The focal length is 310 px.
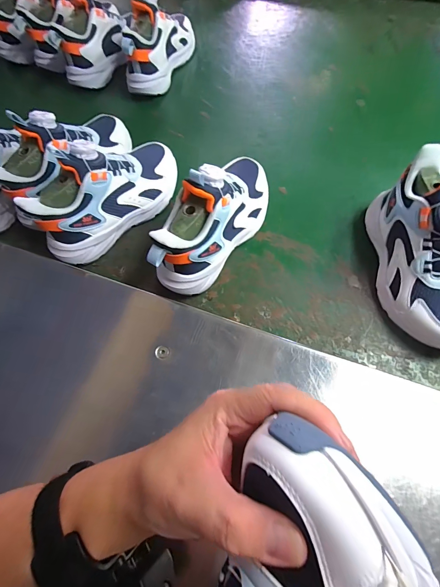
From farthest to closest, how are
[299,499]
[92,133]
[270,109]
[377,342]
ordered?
[270,109], [92,133], [377,342], [299,499]

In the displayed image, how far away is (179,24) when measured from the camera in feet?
1.886

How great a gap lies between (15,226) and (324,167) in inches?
18.25

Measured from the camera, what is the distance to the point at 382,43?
1.950 feet

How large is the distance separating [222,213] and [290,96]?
357 mm

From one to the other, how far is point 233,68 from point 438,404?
0.645 metres

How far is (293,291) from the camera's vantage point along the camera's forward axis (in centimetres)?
38.4

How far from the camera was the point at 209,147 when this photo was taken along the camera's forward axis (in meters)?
0.502

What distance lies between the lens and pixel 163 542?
0.741 feet

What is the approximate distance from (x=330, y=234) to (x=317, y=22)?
52.9 centimetres

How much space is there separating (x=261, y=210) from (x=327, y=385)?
9.19 inches

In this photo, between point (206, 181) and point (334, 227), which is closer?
point (206, 181)

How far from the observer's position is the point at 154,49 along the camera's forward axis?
0.514 metres

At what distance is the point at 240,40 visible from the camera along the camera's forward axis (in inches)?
25.09

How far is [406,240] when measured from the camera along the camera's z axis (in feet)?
1.119

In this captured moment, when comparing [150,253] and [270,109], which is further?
[270,109]

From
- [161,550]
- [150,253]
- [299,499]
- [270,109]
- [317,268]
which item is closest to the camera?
[299,499]

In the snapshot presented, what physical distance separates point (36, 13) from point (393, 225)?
731 mm

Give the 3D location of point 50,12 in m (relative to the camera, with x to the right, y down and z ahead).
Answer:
(-0.315, -0.522, 0.580)

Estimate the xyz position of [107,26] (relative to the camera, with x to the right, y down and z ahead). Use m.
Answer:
(-0.202, -0.482, 0.562)

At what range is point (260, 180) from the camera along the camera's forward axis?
16.27 inches

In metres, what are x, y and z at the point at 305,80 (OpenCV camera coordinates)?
(0.154, -0.385, 0.563)
